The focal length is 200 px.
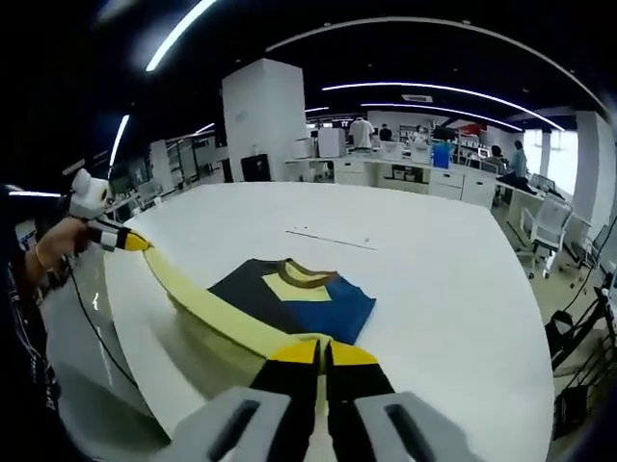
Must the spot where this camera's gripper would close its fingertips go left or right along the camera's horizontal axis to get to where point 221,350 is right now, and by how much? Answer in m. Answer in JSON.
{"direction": "left", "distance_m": 0.164}

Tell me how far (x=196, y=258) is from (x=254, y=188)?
842mm

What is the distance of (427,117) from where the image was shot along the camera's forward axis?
4671 millimetres

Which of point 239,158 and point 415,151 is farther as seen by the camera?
point 239,158

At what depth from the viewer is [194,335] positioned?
29.1cm

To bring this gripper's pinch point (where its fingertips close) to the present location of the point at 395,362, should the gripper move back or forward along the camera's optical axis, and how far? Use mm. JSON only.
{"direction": "forward", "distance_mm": 113}

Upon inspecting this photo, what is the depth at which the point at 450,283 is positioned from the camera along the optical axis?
36.6 centimetres

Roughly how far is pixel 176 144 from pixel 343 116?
17.395 ft

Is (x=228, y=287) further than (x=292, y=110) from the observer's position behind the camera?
No

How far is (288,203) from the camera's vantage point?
0.876m

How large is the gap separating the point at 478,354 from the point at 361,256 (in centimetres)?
34.4

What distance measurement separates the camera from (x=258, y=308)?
1.143 feet

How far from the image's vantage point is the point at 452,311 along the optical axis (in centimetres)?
30.2

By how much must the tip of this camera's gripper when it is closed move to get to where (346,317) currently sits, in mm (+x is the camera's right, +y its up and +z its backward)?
(34, -61, -193)

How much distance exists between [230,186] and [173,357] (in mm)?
1448

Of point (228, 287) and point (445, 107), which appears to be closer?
point (228, 287)

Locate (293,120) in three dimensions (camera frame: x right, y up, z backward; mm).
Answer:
(-415, 2065, -2833)

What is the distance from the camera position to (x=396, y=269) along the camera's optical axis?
1.407ft

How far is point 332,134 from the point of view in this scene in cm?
224.9

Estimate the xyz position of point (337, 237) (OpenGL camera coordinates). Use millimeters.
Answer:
(53, 28, -573)

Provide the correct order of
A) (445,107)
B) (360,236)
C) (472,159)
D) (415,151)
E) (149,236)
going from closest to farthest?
(360,236) → (149,236) → (415,151) → (472,159) → (445,107)

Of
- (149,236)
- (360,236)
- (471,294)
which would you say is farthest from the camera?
(149,236)

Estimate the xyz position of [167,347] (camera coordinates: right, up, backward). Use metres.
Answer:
(-0.275, -0.183, -0.258)

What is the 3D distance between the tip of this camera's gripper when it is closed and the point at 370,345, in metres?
0.184

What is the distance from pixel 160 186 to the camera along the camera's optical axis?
4402 millimetres

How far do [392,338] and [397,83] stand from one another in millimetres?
5188

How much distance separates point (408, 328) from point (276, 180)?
9.565 ft
